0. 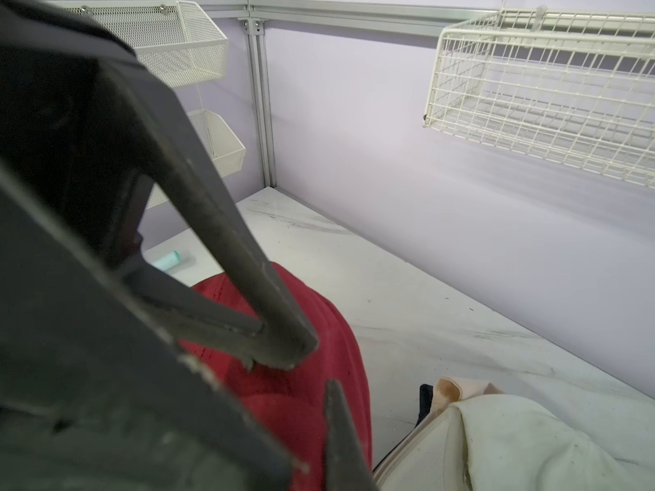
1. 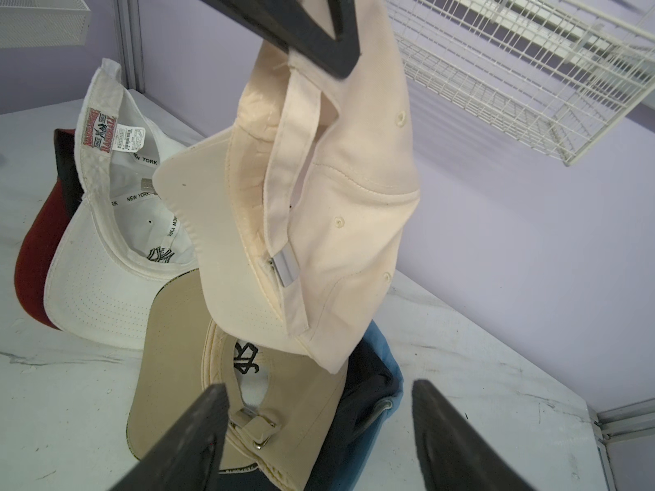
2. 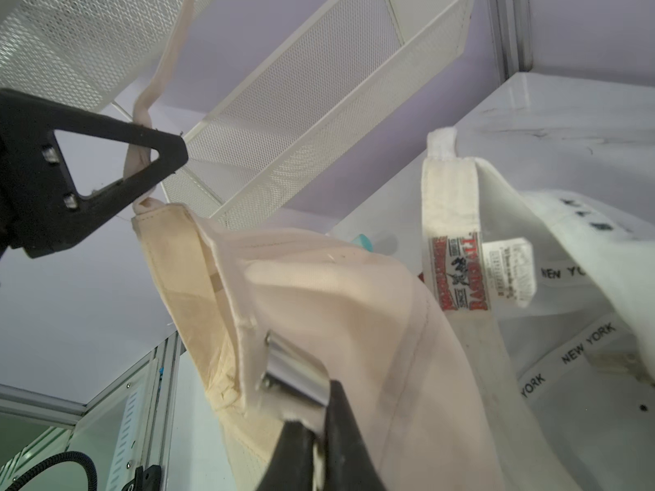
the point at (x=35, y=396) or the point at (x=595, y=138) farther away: point at (x=35, y=396)
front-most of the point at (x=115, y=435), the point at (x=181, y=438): point at (x=181, y=438)
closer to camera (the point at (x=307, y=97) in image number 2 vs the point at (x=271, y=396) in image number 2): point at (x=271, y=396) in image number 2
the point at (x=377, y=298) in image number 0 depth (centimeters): 52.0
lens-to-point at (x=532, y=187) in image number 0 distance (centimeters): 40.4
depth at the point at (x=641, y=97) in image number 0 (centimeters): 29.4
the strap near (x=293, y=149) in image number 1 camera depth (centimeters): 11.7
